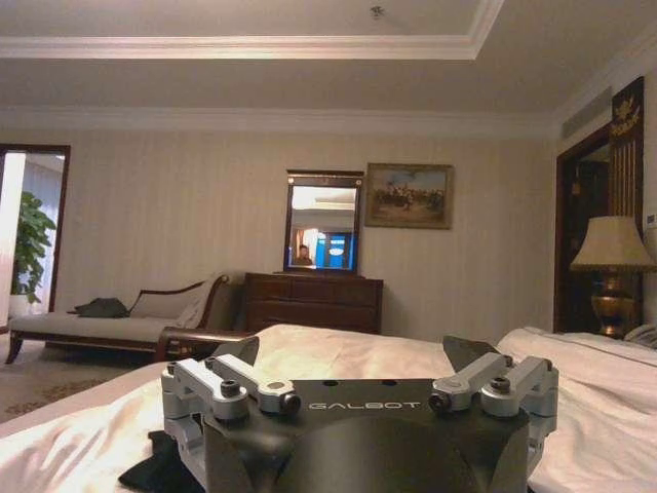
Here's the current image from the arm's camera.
- the shirt near (155, 471) depth from viewpoint: 0.45 m
- the spot at (572, 245) depth value: 3.30 m
- estimated depth of the spot at (496, 127): 3.58 m
- depth of the spot at (624, 135): 2.54 m
- lens-to-spot at (630, 411) distance: 0.90 m
